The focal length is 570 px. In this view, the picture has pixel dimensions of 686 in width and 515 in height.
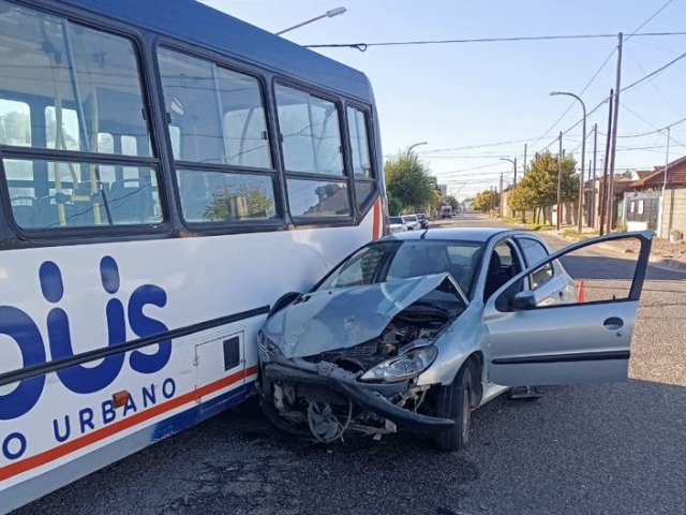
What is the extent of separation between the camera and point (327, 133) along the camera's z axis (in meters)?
5.68

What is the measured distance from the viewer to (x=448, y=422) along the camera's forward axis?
3898mm

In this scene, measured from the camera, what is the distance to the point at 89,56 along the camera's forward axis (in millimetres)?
3238

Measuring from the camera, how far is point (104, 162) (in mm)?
3291

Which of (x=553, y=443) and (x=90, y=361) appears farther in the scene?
(x=553, y=443)

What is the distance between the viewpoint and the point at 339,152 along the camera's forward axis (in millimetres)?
5902

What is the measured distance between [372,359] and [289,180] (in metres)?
1.84

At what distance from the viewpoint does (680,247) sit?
21.0m

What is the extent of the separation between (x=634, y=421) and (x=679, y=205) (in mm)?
22434

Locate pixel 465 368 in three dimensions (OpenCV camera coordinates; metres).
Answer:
(0.91, 0.82, 4.20)

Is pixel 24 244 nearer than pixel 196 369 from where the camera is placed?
Yes

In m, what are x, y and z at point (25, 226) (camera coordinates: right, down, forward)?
(-1.59, -0.15, 2.83)

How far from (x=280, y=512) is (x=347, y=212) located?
11.0 ft

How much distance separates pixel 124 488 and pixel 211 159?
2326 millimetres

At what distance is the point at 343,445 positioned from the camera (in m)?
4.30

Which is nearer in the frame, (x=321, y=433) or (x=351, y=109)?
(x=321, y=433)

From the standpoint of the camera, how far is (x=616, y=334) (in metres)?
4.41

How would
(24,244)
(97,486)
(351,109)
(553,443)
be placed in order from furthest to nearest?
(351,109) → (553,443) → (97,486) → (24,244)

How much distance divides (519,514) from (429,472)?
0.70 metres

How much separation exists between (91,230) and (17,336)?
715 millimetres

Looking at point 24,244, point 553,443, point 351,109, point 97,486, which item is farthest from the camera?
point 351,109

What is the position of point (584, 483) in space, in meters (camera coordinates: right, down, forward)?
(1.60, 1.49, 3.75)

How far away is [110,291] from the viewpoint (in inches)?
127
